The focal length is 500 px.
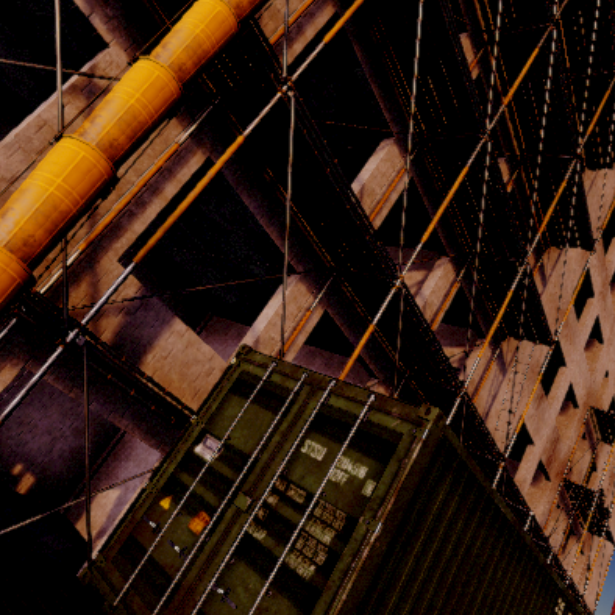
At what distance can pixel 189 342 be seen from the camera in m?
8.09

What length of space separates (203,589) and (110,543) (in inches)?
51.9

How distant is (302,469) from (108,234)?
14.7 ft

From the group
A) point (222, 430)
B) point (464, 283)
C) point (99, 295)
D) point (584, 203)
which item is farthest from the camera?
point (584, 203)

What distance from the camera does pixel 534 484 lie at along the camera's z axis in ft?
80.5

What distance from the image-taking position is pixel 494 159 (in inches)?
423

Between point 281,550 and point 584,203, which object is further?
point 584,203

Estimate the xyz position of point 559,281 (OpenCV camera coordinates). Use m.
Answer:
(10.08, -1.04, 20.06)

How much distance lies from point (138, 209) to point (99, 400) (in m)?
2.78

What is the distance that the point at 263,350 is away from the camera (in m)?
9.26

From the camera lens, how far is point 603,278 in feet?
80.1

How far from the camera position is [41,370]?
4.85 metres

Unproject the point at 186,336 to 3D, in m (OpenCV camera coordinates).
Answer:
(-1.94, 0.46, 8.02)

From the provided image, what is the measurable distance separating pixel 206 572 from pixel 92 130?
11.4 feet

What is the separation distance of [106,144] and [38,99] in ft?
29.5

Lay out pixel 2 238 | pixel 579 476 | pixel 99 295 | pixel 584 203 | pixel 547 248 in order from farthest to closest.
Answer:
pixel 579 476
pixel 547 248
pixel 584 203
pixel 99 295
pixel 2 238

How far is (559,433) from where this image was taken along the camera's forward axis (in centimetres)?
2539

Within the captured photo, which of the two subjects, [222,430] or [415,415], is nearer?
[415,415]

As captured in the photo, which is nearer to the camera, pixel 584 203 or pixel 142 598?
pixel 142 598

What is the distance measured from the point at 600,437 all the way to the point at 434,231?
76.0 feet

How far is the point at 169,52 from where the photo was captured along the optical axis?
4.11 m

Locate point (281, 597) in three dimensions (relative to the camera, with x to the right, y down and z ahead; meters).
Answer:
(-0.18, 2.01, 3.53)

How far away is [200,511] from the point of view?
4431 millimetres
